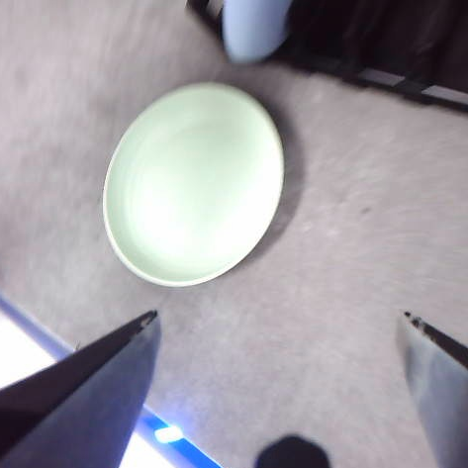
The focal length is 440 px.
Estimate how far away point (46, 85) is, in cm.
55.7
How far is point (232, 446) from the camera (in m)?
0.386
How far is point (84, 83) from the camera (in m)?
0.534
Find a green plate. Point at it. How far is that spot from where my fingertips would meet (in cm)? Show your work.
Where the fingertips would meet: pixel (286, 322), depth ≈ 13.4 cm
Green plate: pixel (195, 183), depth ≈ 45.1 cm
Forward = object depth - fingertip depth = 45.1 - 13.4 = 31.7 cm
Right of the fingertips ≈ -9.2 cm
Down from the fingertips ≈ -7.9 cm
Total distance = sqrt(forward^2 + right^2 + down^2) = sqrt(31.7^2 + (-9.2)^2 + (-7.9)^2) = 33.9 cm
